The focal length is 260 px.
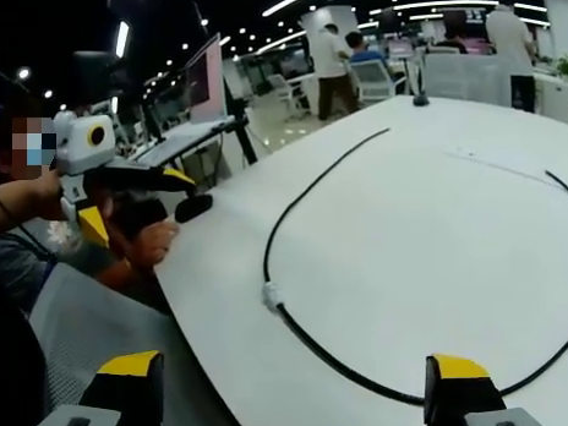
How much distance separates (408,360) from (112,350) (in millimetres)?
303

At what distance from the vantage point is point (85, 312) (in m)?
0.221

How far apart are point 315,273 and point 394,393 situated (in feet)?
0.577

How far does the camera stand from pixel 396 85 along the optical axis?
238.9cm

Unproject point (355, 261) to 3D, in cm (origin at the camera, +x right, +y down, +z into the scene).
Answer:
(8.9, 5.9, 30.8)

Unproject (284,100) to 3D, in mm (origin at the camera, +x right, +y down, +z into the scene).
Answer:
(10, -1971, 4253)

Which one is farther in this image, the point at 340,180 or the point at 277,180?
the point at 277,180

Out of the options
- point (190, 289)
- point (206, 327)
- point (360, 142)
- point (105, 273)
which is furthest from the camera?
point (360, 142)

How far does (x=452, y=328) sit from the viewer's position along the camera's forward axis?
18.9cm

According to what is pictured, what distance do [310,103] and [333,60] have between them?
1109 mm

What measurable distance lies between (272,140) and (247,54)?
3.157 metres

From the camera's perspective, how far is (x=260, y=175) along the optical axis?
646mm

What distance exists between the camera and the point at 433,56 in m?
0.933

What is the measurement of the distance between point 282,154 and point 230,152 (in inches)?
55.74

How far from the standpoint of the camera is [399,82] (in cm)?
242.5

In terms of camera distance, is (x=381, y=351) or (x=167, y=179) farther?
(x=167, y=179)

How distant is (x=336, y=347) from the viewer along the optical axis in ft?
0.722

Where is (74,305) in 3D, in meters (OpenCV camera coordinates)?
(-0.246, 0.102, 0.213)

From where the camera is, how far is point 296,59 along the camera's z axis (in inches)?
205.09

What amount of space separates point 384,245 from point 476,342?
17.3cm

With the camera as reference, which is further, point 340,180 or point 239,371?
point 340,180

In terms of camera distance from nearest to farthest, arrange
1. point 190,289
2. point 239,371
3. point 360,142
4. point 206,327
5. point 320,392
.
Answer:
point 320,392
point 239,371
point 206,327
point 190,289
point 360,142

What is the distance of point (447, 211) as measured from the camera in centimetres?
32.8
